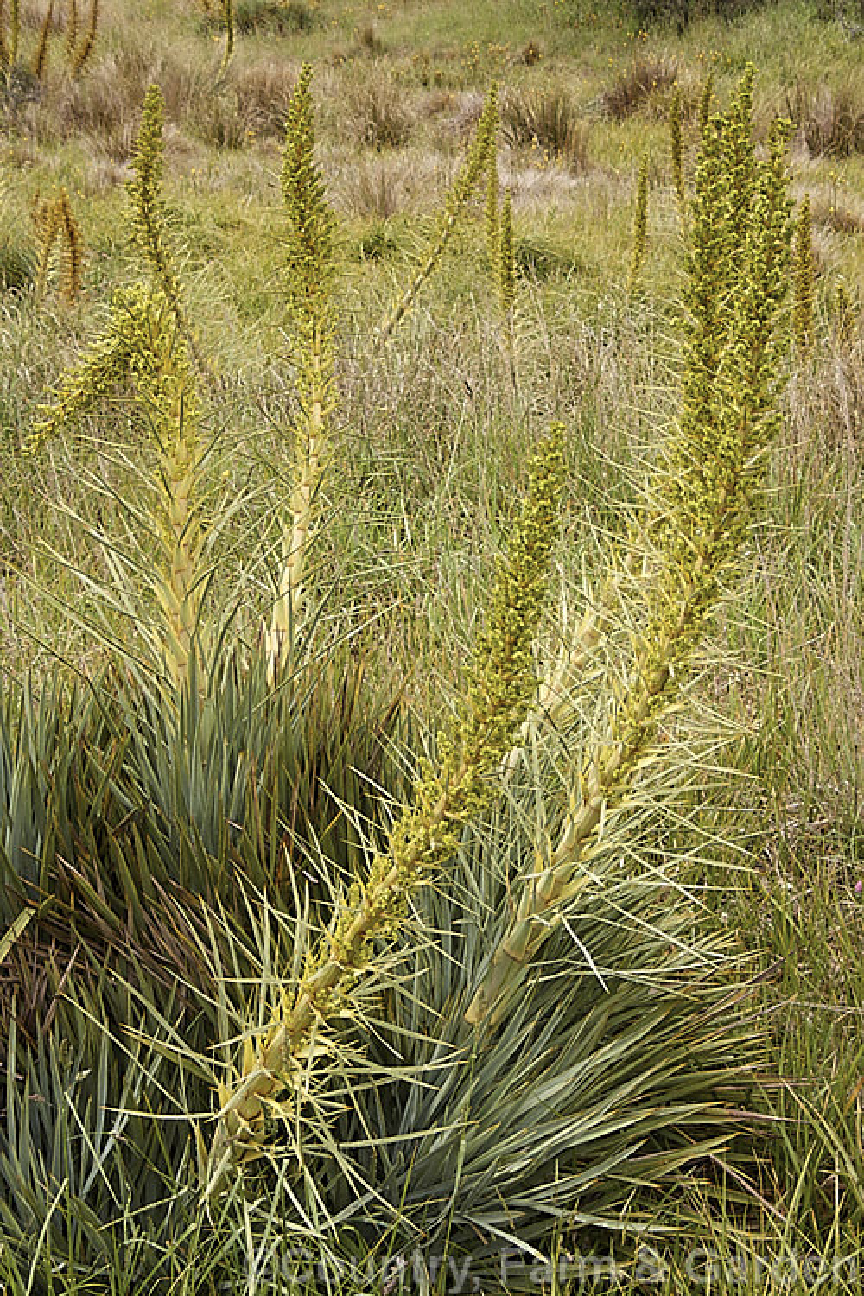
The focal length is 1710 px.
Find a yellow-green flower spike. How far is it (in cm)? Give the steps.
Position in the image: (681, 495)
Edge pixels: (495, 1020), (785, 128)
Size in pixels = √((785 − 495)² + (1020 − 128)²) = 938 px
True size ≈ 125.0 cm
Depth = focal length × true size / size in pixels = 1710 × 125.0 / 938 = 227.9 cm
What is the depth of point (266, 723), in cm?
292.2
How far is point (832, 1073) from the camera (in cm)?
288.6
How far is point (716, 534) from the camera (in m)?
2.211
